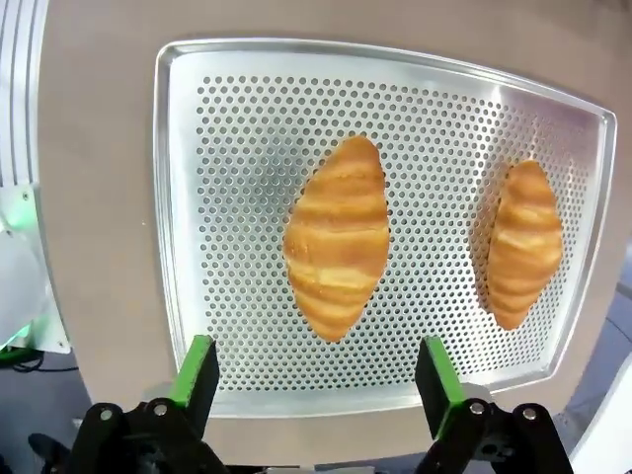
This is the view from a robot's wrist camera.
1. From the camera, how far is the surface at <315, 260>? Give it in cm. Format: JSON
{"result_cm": 22.0}
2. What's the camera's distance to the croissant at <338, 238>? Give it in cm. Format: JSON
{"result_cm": 21.6}
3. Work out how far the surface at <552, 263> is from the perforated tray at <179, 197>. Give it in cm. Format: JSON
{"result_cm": 28.7}
